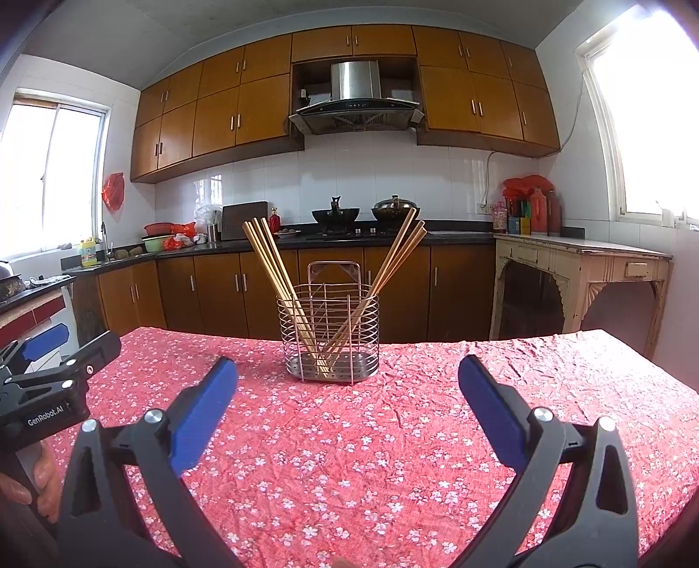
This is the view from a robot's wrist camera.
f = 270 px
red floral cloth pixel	[393, 437]
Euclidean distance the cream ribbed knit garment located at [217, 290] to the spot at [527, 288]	not in this picture
